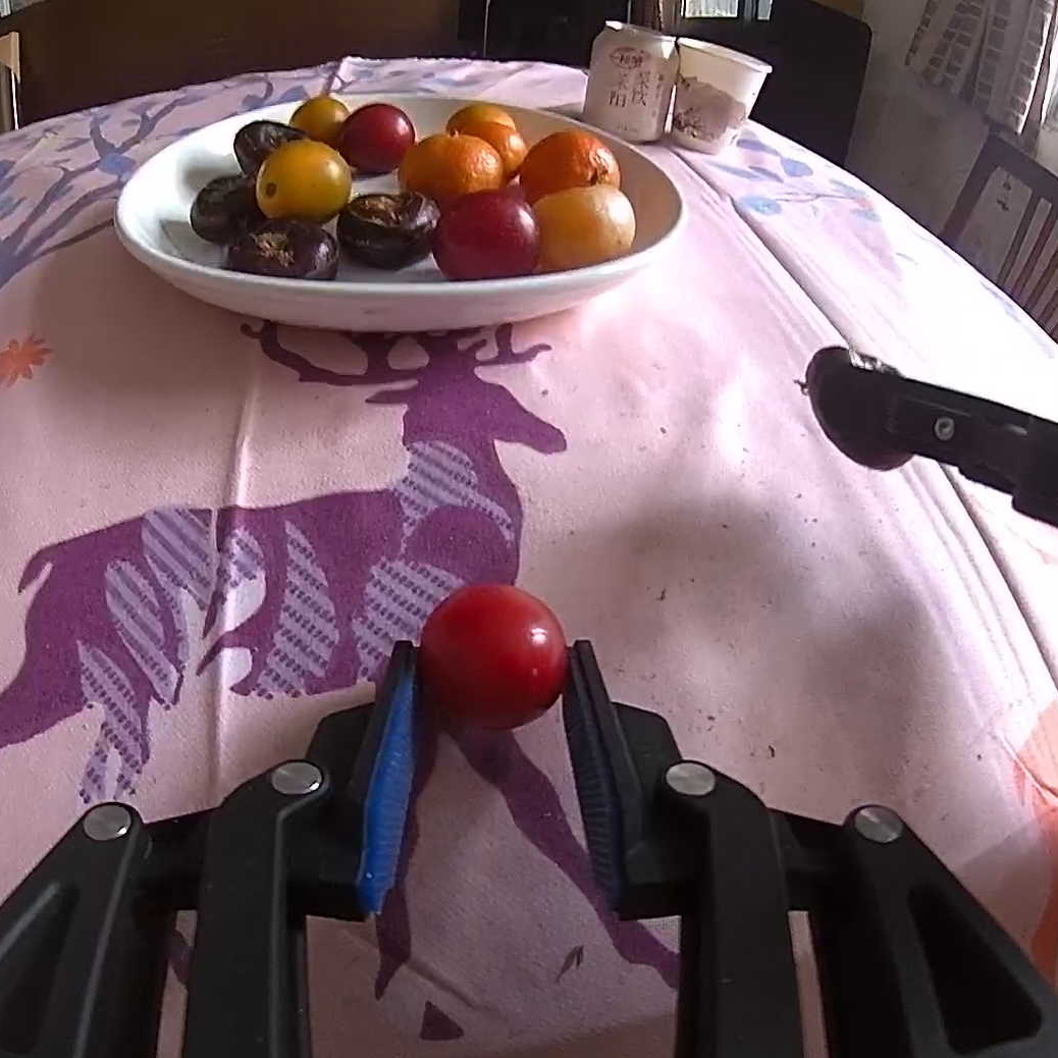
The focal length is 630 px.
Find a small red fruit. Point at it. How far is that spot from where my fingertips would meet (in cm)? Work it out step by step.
Where the fingertips would meet: at (488, 670), depth ≈ 13.1 cm
Small red fruit: at (494, 655), depth ≈ 10.7 cm
Forward = object depth - fingertip depth = 10.7 - 13.1 = -2.4 cm
Right of the fingertips ≈ 0.1 cm
Down from the fingertips ≈ -0.9 cm
Distance = sqrt(forward^2 + right^2 + down^2) = sqrt((-2.4)^2 + 0.1^2 + (-0.9)^2) = 2.6 cm
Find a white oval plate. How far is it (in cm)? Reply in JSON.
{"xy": [632, 260], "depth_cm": 19.6}
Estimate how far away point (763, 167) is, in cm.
39.4
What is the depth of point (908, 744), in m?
0.130
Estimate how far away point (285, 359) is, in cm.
20.1
